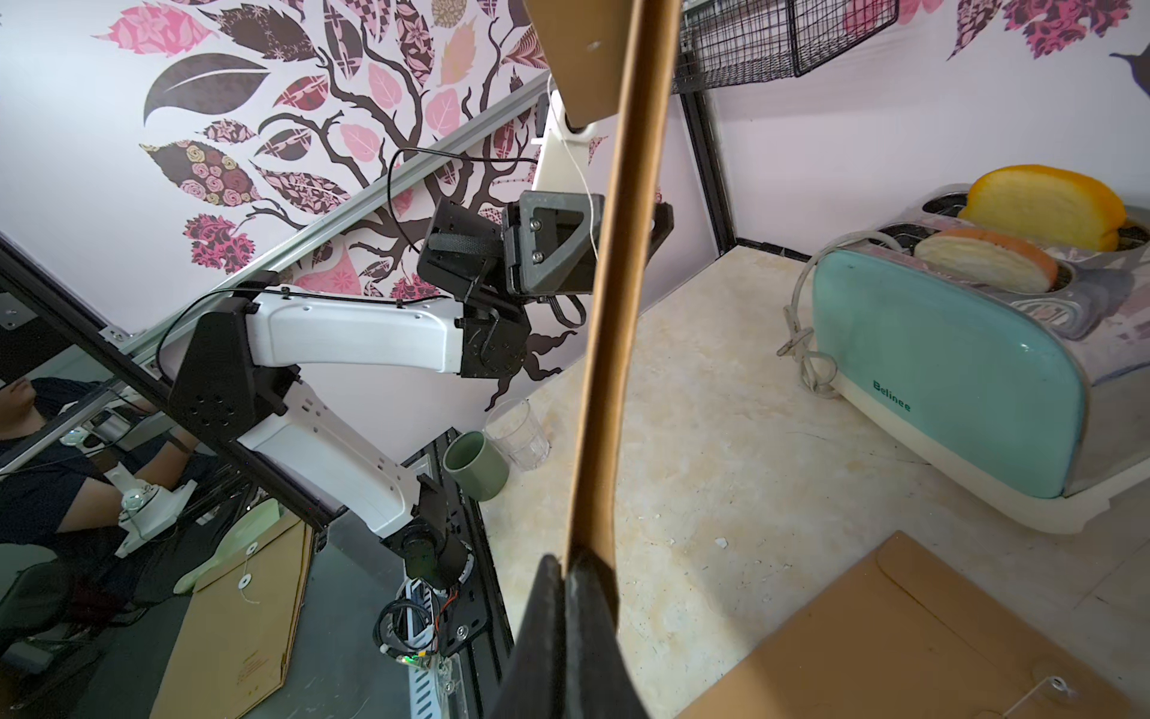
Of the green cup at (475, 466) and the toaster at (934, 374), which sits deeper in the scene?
the green cup
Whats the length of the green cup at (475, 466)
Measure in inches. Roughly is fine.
4in
